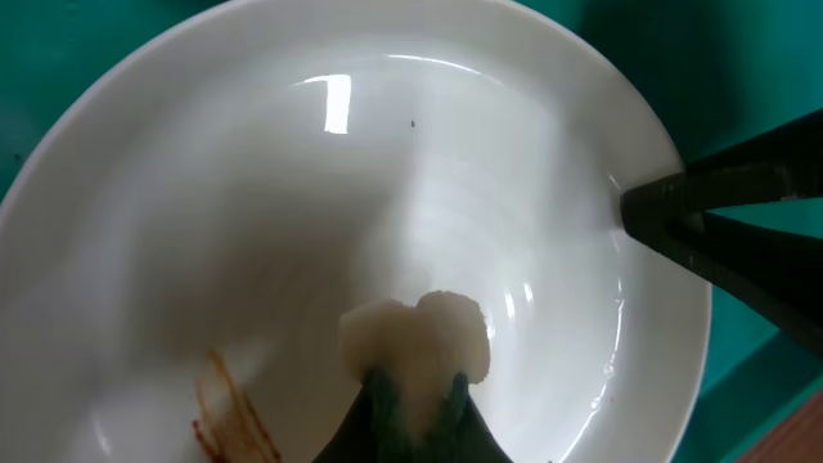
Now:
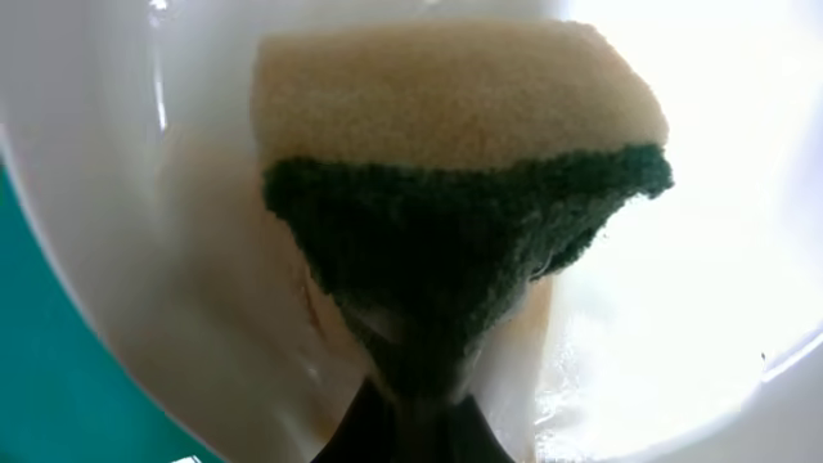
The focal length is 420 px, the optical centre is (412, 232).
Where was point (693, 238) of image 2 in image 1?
[485, 390]
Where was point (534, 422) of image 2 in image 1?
out of view
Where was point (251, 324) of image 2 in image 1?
out of view
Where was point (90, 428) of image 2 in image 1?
out of view
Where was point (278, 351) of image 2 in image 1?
out of view
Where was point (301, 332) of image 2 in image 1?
out of view
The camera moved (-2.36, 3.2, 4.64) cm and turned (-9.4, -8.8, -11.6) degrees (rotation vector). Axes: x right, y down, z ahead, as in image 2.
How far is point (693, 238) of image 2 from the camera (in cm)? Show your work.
Same point in image 1: (485, 390)
Lens distortion: small
Corrected for the turn = (485, 390) rotated by (9.4, 8.8, 11.6) degrees = (522, 337)
Disparity in x = 522 − 693 = -171 px
Pixels from centre = 522 − 412 = 110 px
Depth = (focal length × move right − pixels from centre × move ahead) ÷ disparity = (420 × (-2.36) − 110 × 4.64) ÷ (-171) = (-991.2 − 510.4) ÷ (-171) = -1501.6 ÷ (-171) = 8.8 cm
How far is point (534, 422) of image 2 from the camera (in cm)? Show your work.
Same point in image 1: out of view, so can't triangulate
Depth ≈ 10.3 cm
